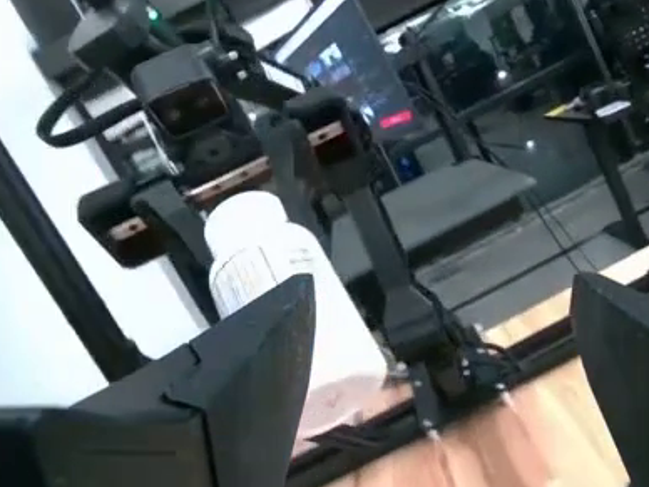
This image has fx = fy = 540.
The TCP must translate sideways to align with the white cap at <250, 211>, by 9.5 cm to the left.
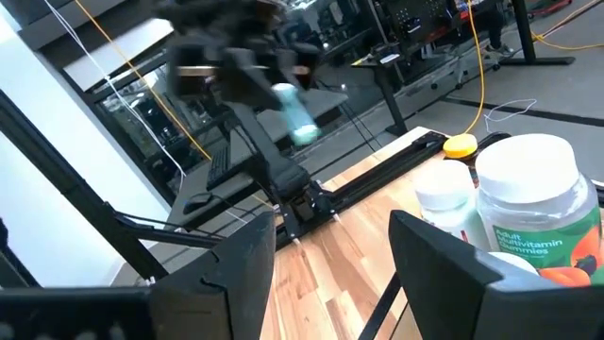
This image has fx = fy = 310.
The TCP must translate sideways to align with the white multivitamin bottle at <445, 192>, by 9.2 cm to the right.
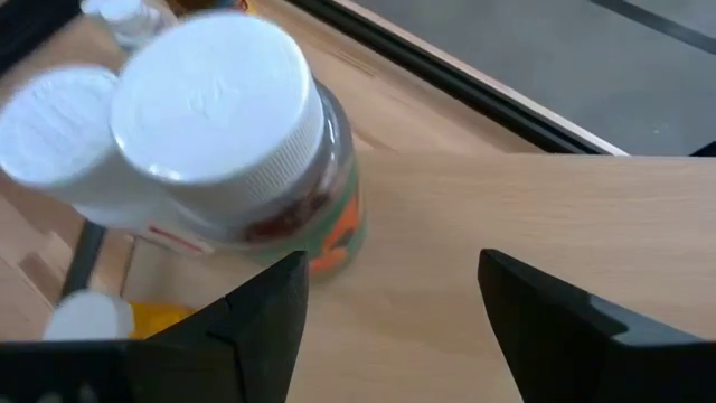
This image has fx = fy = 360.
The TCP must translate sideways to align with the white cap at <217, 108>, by 4.5 cm to the left.
